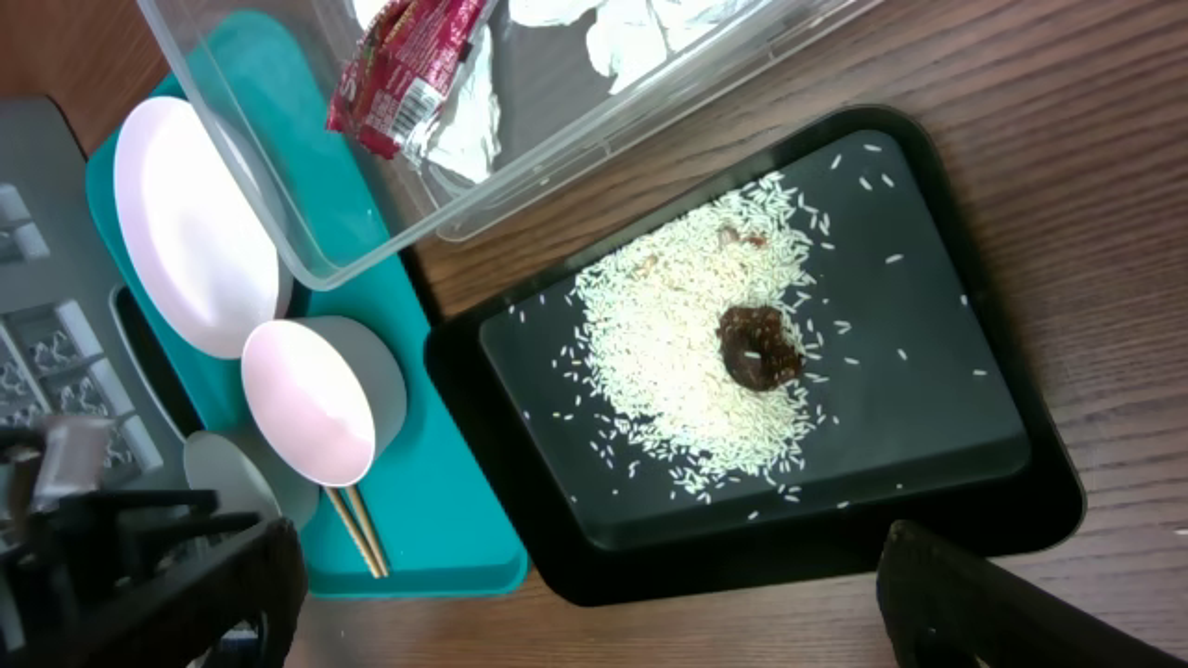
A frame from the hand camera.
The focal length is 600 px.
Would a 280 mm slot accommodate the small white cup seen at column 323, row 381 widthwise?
Yes
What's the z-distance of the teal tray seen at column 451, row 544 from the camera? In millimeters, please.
Approx. 452 mm
